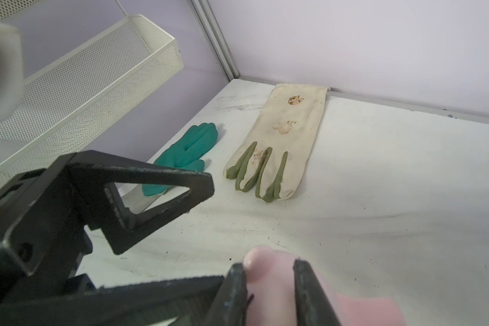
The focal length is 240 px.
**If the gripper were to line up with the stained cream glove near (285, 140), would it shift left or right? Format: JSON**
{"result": "right"}

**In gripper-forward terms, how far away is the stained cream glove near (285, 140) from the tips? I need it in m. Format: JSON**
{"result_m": 0.303}

